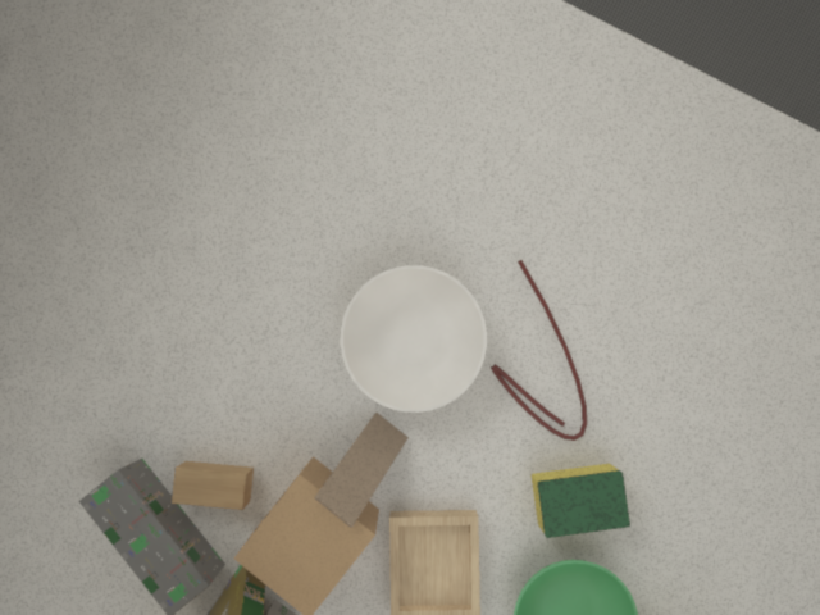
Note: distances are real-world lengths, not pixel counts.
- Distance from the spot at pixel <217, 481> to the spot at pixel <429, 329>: 269 mm
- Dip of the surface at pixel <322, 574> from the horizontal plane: 0 deg
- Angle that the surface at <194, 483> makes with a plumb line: 90 deg
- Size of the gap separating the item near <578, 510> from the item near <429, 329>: 122 mm
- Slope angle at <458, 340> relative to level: 40 deg
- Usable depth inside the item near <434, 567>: 10 mm
